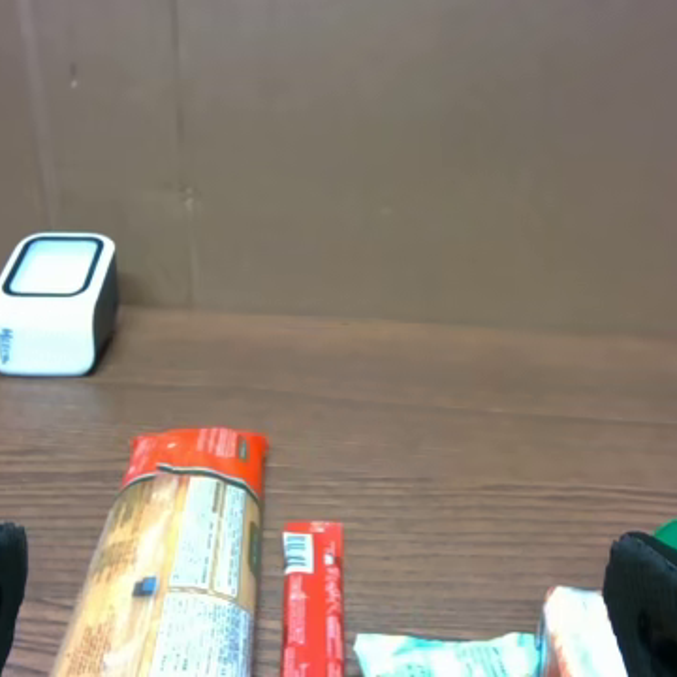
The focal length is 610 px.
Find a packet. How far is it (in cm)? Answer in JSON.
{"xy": [164, 608], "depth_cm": 26.5}
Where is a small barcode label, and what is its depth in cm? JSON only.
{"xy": [298, 542], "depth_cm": 33.8}
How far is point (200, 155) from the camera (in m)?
0.585
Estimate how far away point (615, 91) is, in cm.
52.6
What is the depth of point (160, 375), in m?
0.520
